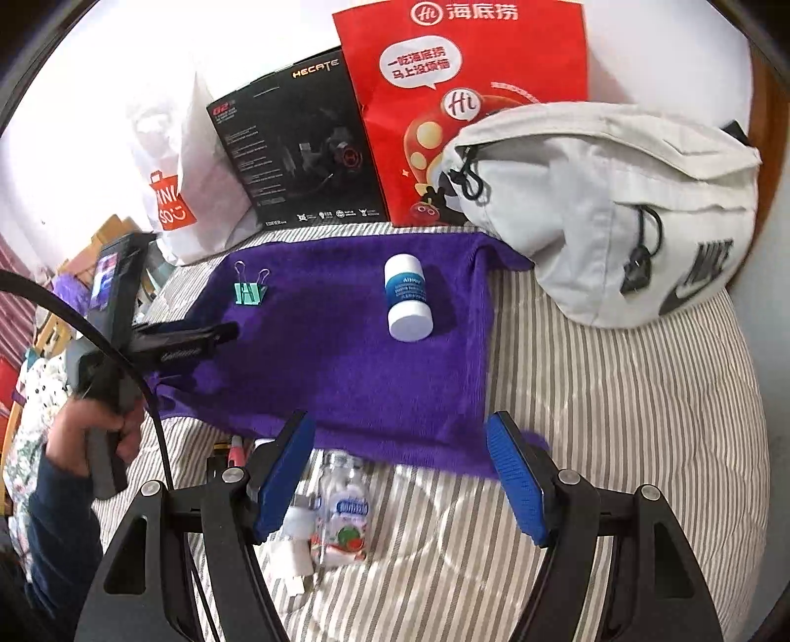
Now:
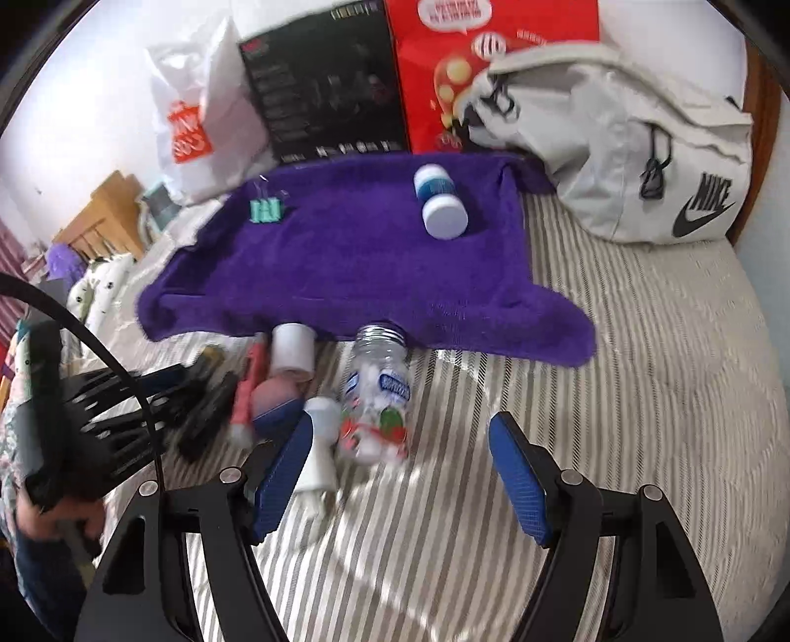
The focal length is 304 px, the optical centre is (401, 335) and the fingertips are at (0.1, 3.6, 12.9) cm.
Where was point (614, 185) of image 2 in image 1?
[594, 279]
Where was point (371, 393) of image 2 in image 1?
[330, 517]
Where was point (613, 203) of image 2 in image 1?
[592, 297]
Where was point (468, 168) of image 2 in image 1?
[441, 249]
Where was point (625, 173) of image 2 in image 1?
[606, 265]
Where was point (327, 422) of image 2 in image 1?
[302, 524]
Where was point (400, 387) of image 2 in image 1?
[357, 507]
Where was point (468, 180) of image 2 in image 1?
[441, 263]
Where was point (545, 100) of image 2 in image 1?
[521, 176]
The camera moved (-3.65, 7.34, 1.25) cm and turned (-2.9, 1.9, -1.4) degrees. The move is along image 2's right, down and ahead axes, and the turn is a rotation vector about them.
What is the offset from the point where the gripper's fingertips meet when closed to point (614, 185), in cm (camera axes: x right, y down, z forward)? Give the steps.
Match in image 1: (594, 279)
Lens distortion: too large to triangulate
Depth ≈ 17.6 cm
Right of the camera ≈ 17.0 cm
Down from the camera ≈ -11.9 cm
Offset = (right, down, depth) - fingertips = (17.0, -11.9, 17.6) - (0.1, 3.6, 12.9) = (16.9, -15.5, 4.7) cm
Between the fingers? no
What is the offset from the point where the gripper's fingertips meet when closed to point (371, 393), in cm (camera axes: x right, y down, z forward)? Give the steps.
Match in image 1: (330, 517)
Lens distortion: too large to triangulate
Depth ≈ 15.1 cm
Right of the camera = (x - centre x) · depth / focal length = (371 - 401) · 15.1 / 304 = -1.5 cm
Down from the camera = (y - centre y) · depth / focal length = (393 - 335) · 15.1 / 304 = 2.9 cm
Offset = (right, down, depth) - fingertips = (-1.5, 2.9, 15.1) - (0.1, 3.6, 12.9) = (-1.6, -0.7, 2.2) cm
Between the fingers? no
